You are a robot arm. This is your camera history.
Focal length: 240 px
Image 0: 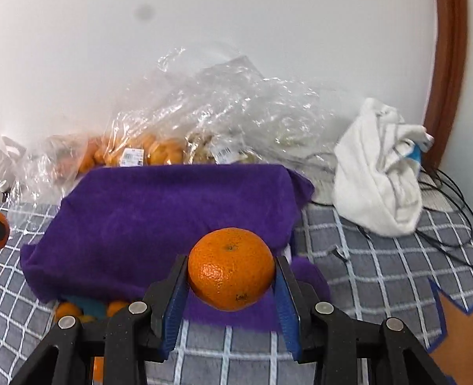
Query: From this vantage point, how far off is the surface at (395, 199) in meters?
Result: Roughly 0.244 m from the viewpoint.
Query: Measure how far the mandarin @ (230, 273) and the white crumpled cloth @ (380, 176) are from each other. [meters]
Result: Close to 0.241 m.
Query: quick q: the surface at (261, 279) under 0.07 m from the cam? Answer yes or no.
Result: no
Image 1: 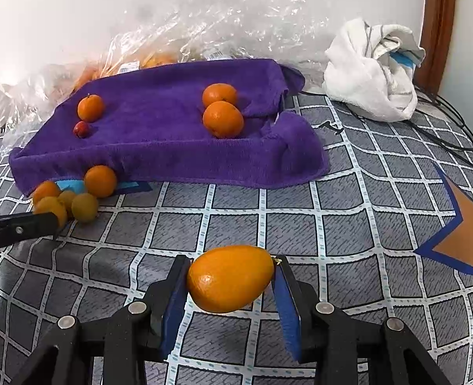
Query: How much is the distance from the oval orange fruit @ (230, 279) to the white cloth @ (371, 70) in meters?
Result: They're about 0.271 m apart.
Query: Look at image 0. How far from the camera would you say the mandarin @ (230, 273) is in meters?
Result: Looks like 0.097 m.
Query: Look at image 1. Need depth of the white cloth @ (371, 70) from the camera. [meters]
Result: 0.224 m.
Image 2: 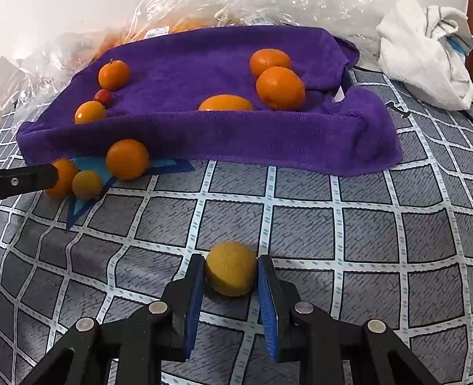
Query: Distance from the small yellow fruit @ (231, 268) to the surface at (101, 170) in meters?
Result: It's about 0.148 m.
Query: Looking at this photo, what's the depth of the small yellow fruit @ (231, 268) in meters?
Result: The small yellow fruit @ (231, 268) sits about 0.107 m away.
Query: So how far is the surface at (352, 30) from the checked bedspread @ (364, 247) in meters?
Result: It comes to 0.354 m.
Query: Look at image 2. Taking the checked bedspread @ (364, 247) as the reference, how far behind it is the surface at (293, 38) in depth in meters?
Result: Looks like 0.134 m.
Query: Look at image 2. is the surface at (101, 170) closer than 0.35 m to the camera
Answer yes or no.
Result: yes
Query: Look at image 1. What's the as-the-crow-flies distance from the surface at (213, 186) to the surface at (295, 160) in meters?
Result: I get 0.072 m.
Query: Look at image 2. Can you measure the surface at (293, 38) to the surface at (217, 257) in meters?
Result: I get 0.279 m.
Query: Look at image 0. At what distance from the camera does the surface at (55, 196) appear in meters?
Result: Looks like 0.354 m.
